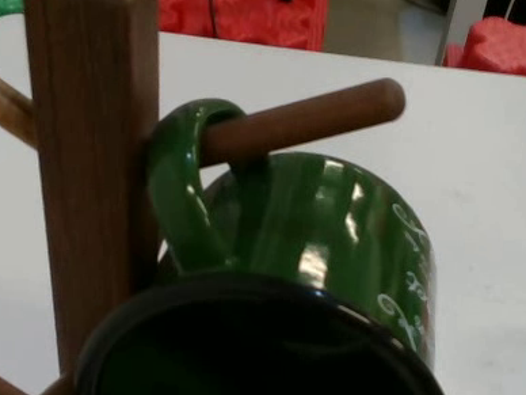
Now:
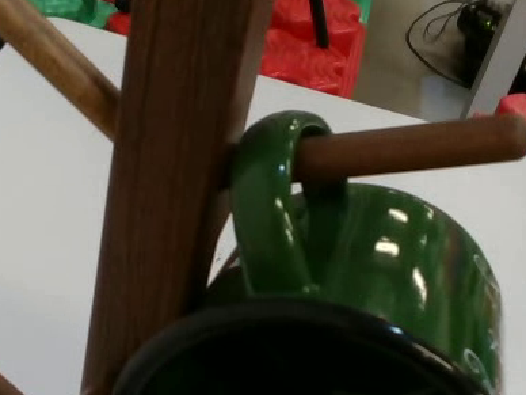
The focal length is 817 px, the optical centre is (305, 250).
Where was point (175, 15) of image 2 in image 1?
[63, 37]
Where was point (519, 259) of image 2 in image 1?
[499, 186]
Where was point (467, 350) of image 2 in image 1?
[381, 295]
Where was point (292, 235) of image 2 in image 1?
[207, 216]
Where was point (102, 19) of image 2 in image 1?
hidden
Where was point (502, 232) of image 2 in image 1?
[479, 162]
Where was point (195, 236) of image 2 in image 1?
[127, 228]
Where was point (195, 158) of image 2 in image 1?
[111, 159]
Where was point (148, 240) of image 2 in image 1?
[86, 238]
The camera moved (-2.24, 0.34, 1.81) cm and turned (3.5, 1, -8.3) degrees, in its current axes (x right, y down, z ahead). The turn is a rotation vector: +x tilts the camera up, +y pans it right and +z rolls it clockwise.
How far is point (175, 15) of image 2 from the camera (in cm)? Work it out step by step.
In image 1: (63, 37)
Lens distortion: small
With the camera's turn undone = (63, 37) rotated by (-3.5, -1, 8.3) degrees = (81, 55)
Parallax in x = 81 − 175 = -94 px
Pixels from centre = 81 − 305 = -224 px
Depth = (focal length × move right − pixels from centre × move ahead) / parallax = (817 × (-2.24) − (-224) × 1.81) / (-94) = (-1830.08 − (-405.44)) / (-94) = -1424.64 / (-94) = 15.2 cm
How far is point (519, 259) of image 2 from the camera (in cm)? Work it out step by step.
In image 1: (499, 186)
Lens distortion: small
With the camera's turn undone = (499, 186) rotated by (-3.5, -1, 8.3) degrees = (487, 263)
Parallax in x = 487 − 519 = -32 px
Pixels from centre = 487 − 305 = 182 px
Depth = (focal length × move right − pixels from centre × move ahead) / parallax = (817 × (-2.24) − 182 × 1.81) / (-32) = (-1830.08 − 329.42) / (-32) = -2159.5 / (-32) = 67.5 cm
